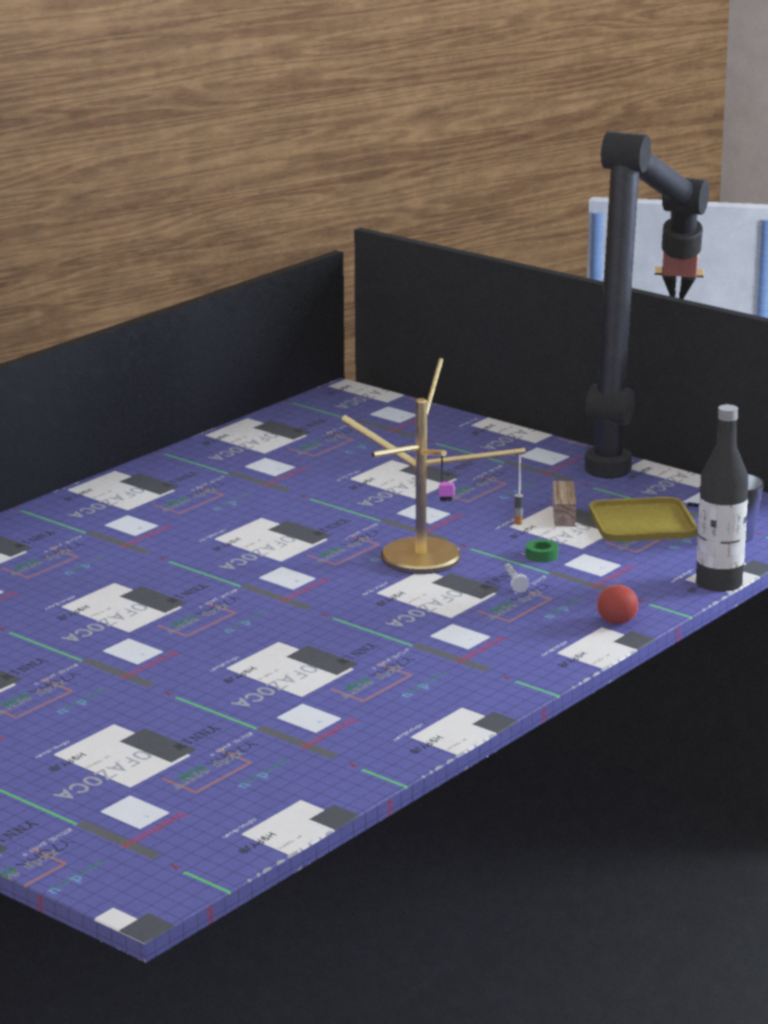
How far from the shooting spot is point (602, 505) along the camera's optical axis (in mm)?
4339

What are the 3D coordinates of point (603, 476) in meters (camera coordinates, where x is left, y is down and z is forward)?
(-0.394, -0.064, 4.464)

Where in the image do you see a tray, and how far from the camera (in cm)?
(642, 519), 428.1 cm

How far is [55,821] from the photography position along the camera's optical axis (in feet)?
10.89

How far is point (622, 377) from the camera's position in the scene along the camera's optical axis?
442.3 cm

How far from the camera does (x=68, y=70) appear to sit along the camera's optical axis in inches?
238.14

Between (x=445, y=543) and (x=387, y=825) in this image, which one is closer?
(x=445, y=543)

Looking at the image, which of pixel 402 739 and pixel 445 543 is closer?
pixel 402 739

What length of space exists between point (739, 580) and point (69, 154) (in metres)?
2.69

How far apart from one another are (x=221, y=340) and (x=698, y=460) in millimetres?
918

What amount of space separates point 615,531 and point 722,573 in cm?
28.9

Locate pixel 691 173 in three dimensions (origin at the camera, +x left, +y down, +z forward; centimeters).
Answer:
(-90.7, -99.9, 734.1)

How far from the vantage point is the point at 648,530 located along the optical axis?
423.6 centimetres

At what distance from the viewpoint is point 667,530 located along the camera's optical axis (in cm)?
423.5

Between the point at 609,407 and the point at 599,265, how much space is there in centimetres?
128.3

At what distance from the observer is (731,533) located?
3968 mm

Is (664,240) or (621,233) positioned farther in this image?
(664,240)

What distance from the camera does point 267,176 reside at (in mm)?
6479
